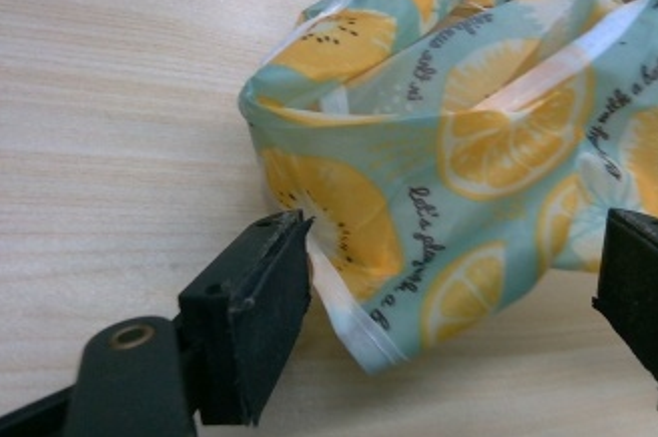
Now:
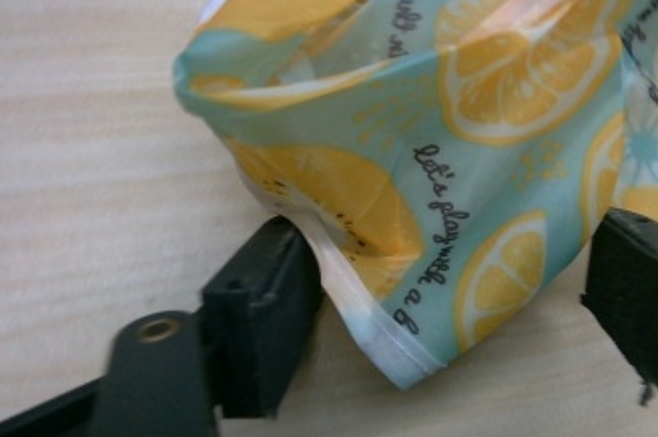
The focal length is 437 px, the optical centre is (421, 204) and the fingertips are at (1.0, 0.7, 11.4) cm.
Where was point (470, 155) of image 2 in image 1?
[454, 202]
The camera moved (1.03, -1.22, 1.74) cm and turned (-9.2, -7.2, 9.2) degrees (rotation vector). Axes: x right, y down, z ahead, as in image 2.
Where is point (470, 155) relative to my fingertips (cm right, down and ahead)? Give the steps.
Same point in image 1: (454, 202)
Lens distortion: small
With the camera's turn undone = (454, 202) rotated by (9.2, 7.2, -9.2) degrees = (504, 121)
Parallax in x = 504 - 470 = 34 px
Pixels from centre = 504 - 421 = 83 px
Depth = (focal length · move right - pixels from centre · move ahead) / parallax = (437 · 1.03 - 83 · 1.74) / 34 = (450.11 - 144.42) / 34 = 305.69 / 34 = 9.0 cm
Right of the camera = (x - centre x) · depth / focal length = (470 - 421) · 9.0 / 437 = 1.0 cm
Down from the camera = (y - centre y) · depth / focal length = (155 - 204) · 9.0 / 437 = -1.0 cm
From the fingertips = (right, down, depth) - fingertips = (1.0, -1.0, 9.0) - (1.0, 0.7, 11.4) = (0.0, -1.7, -2.4) cm
If I closed now, would that point be between the fingertips? no
